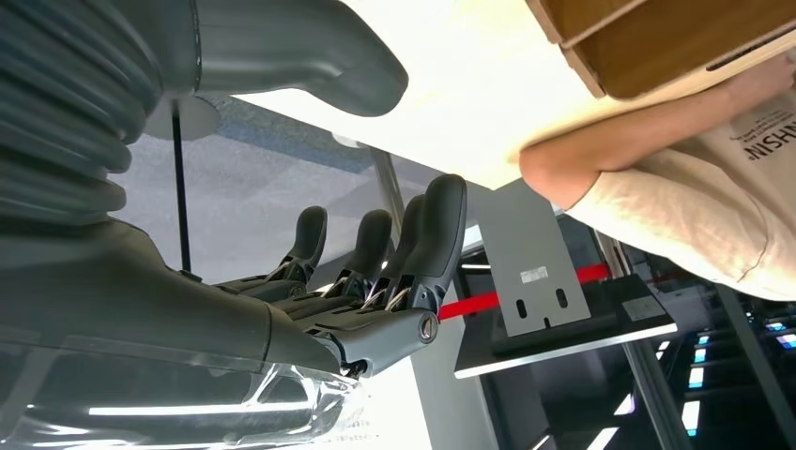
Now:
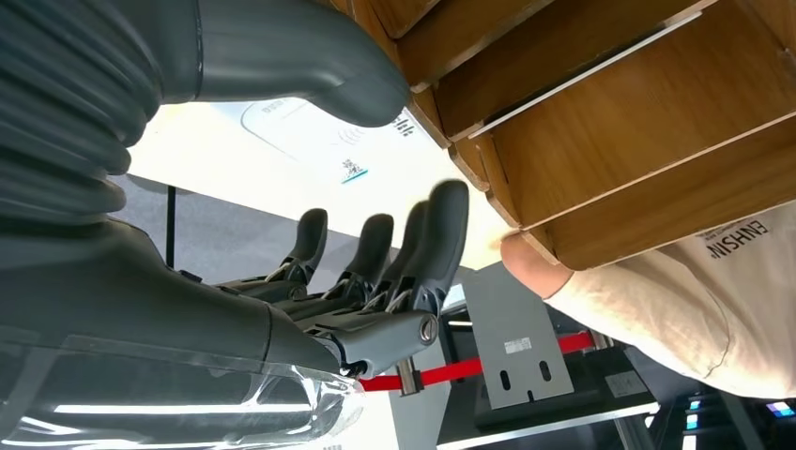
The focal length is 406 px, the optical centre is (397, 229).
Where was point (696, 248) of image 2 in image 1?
[732, 151]
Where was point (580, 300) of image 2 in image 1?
[604, 207]
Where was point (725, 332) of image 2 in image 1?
[763, 232]
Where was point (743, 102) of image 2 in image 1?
out of view
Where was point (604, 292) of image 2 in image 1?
[631, 196]
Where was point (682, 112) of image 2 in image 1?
out of view
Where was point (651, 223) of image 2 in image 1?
[729, 20]
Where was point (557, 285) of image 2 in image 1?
[579, 193]
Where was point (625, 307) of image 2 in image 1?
[654, 212]
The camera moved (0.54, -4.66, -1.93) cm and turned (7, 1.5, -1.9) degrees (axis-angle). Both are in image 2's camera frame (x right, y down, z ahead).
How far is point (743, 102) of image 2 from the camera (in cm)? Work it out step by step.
Match in image 1: out of view, so can't triangulate
Depth by eye ≈ 13.0 cm
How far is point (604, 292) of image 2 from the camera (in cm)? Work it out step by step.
Match in image 1: (631, 196)
Lens distortion: small
Corrected for the turn = (631, 196) rotated by (-7, -1.5, 1.9) degrees = (617, 253)
Parallax in y = 253 − 292 = -39 px
Pixels from centre = 253 − 229 = 24 px
Depth = (focal length × move down − pixels from centre × move ahead) / parallax = (406 × (-4.66) − 24 × (-1.93)) / (-39) = (-1891.96 − (-46.32)) / (-39) = -1845.64 / (-39) = 47.3 cm
